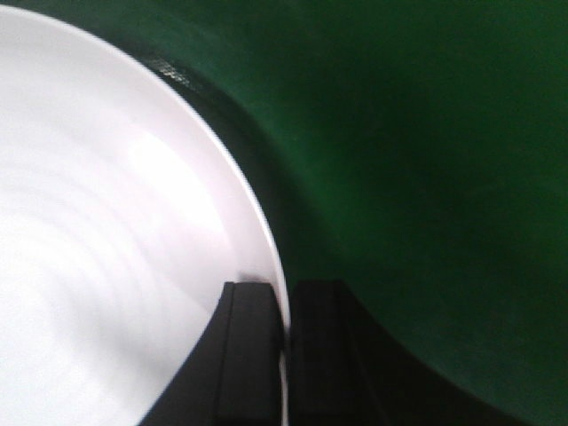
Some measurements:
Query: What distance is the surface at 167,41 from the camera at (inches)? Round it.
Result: approximately 5 in
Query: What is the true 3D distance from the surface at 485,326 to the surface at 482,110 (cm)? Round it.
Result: approximately 7 cm
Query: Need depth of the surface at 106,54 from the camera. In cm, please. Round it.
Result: approximately 11 cm
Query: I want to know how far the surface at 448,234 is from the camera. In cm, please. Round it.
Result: approximately 15 cm
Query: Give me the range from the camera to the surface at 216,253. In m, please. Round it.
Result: approximately 0.14 m
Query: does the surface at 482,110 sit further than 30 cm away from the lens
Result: no
